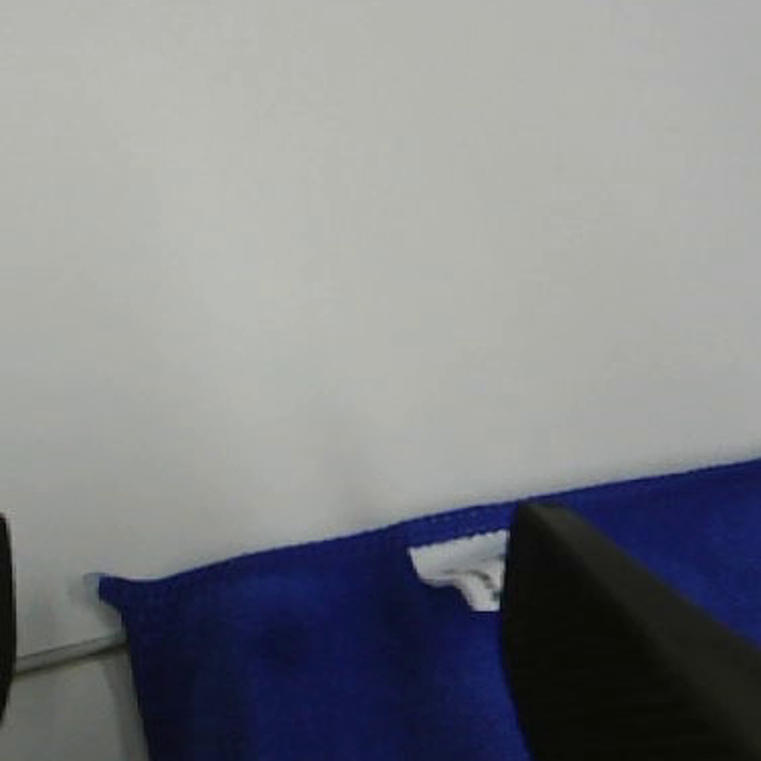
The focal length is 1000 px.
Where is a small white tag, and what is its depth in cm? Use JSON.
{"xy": [460, 571], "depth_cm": 20.6}
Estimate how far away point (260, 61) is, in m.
0.289
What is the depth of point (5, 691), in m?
0.115
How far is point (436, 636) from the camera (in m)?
0.199
